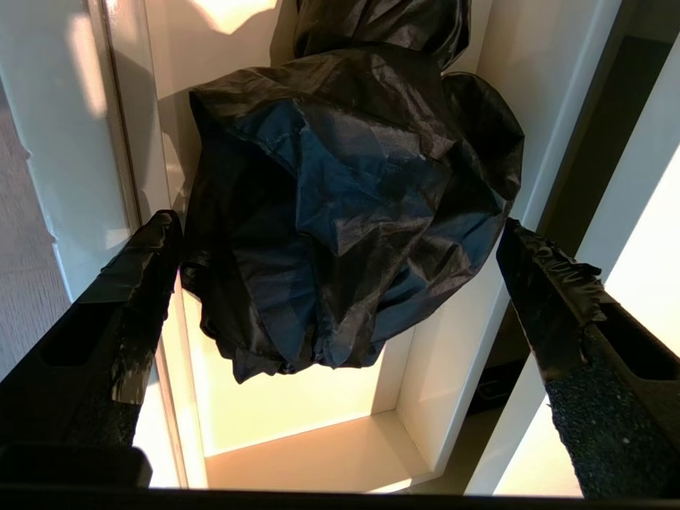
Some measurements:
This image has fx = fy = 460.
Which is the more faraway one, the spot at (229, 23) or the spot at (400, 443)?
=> That would be the spot at (400, 443).
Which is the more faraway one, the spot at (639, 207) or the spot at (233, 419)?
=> That would be the spot at (233, 419).
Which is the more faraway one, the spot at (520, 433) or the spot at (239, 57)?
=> That would be the spot at (520, 433).
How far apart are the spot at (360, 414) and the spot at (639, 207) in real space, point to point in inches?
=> It's about 11.8 in.
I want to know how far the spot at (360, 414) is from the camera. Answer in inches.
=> The depth is 16.3 in.
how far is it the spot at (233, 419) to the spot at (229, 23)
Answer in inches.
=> That's roughly 11.0 in.
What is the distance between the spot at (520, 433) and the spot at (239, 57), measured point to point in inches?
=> Estimated: 9.5 in.
